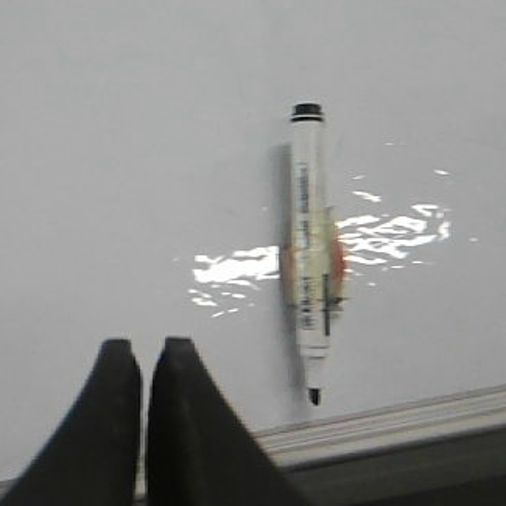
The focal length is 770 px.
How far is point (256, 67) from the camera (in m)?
0.384
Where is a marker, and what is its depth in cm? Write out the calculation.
Pixel: (309, 214)
Opposite edges: (312, 103), (312, 404)
Apparent span = 404 - 103 = 301 px
True span ≈ 13.6 cm
Depth = focal length × true span / apparent span = 770 × 13.6 / 301 = 34.8 cm
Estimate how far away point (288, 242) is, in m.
0.368
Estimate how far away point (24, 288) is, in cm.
36.7
